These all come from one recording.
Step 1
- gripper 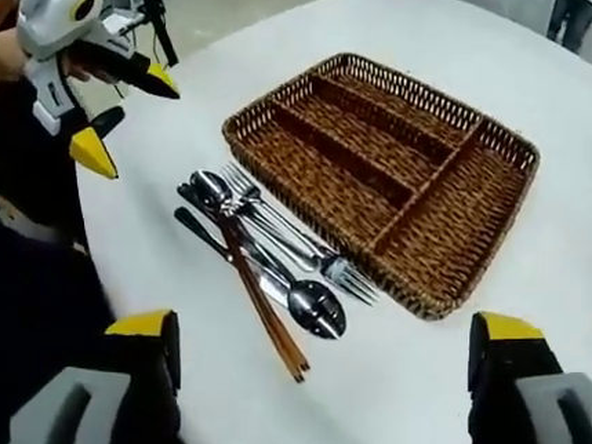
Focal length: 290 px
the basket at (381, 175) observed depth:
29.9 cm
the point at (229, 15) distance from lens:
263.3 cm
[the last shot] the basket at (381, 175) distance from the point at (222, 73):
42.6 cm
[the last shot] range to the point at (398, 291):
25.5 cm
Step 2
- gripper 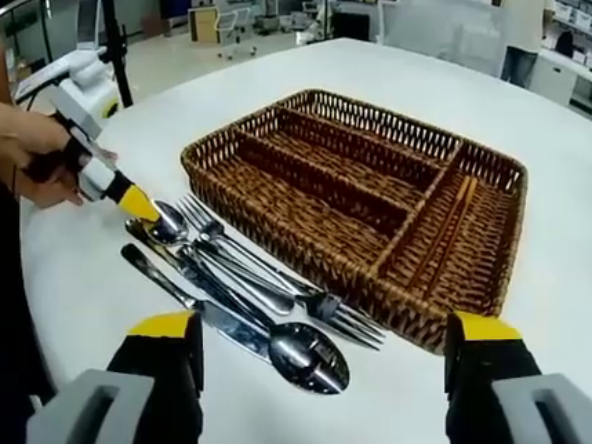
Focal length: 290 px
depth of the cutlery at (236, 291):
24.9 cm
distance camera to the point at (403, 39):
89.0 cm
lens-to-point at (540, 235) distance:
26.1 cm
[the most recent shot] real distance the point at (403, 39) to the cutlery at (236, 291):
108.5 cm
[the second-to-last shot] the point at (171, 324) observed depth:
10.1 cm
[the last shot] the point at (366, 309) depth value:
21.9 cm
